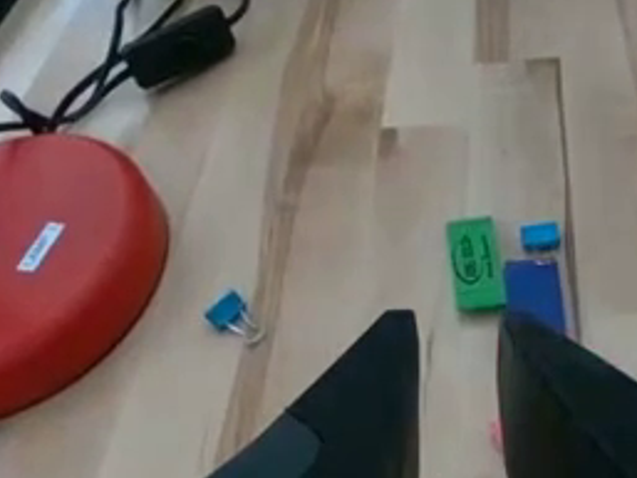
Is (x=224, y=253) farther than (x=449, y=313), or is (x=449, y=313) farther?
(x=224, y=253)

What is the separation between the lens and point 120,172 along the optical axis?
1.228 ft

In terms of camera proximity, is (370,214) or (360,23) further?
(360,23)

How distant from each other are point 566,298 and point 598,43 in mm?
157

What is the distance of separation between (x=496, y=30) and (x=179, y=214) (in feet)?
0.625

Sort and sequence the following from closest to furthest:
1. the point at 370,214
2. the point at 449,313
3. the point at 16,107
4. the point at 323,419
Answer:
the point at 323,419 → the point at 449,313 → the point at 370,214 → the point at 16,107

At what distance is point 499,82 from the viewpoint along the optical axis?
38.9cm

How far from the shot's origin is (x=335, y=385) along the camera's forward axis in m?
0.082

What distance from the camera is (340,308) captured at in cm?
32.5

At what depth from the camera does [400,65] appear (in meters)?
0.416

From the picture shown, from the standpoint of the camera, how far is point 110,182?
36.9cm

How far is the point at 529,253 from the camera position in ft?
1.048

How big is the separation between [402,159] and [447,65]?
0.068 meters

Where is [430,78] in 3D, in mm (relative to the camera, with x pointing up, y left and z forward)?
(82, -57, 404)

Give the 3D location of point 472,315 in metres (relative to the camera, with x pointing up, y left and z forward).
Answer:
(-0.029, -0.060, 0.308)

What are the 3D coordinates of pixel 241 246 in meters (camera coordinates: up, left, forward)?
(-0.003, 0.033, 0.361)

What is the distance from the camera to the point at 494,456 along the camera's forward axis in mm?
270

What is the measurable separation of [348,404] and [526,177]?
287mm

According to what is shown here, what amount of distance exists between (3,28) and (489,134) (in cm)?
33.7

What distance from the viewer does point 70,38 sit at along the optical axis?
50.1 centimetres

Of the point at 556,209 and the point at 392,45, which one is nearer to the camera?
the point at 556,209

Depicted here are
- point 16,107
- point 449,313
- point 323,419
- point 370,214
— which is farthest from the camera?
point 16,107

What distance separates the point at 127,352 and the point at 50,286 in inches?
1.61
